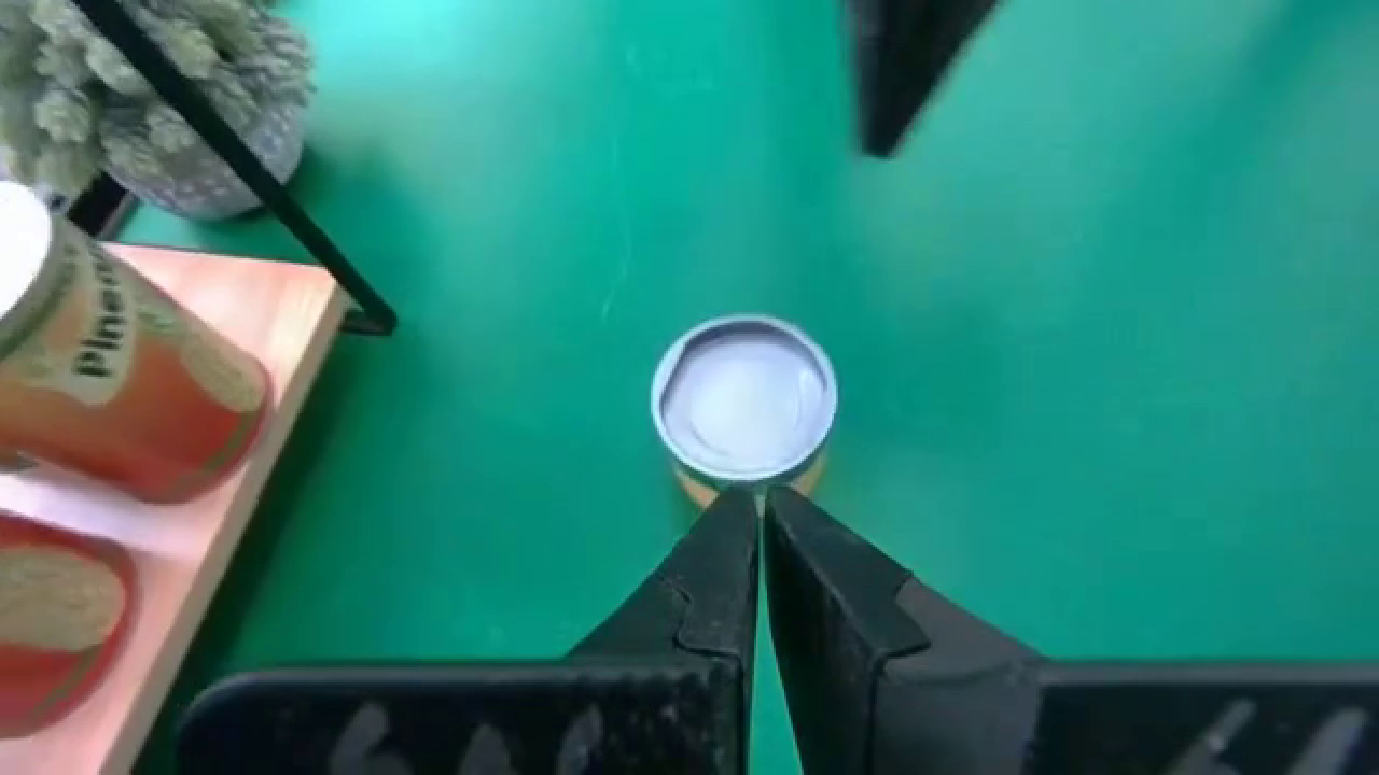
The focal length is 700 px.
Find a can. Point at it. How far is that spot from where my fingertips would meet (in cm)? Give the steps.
Where the fingertips would meet: at (760, 516), depth ≈ 11.0 cm
Can: at (136, 399), depth ≈ 21.7 cm
Ahead = object depth - fingertip depth = 21.7 - 11.0 = 10.7 cm
Right of the fingertips ≈ -18.6 cm
Down from the fingertips ≈ -1.7 cm
Distance = √(ahead² + right² + down²) = √(10.7² + (-18.6)² + (-1.7)²) = 21.5 cm
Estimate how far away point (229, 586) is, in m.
0.28
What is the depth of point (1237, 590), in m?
0.25
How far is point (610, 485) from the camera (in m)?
0.29
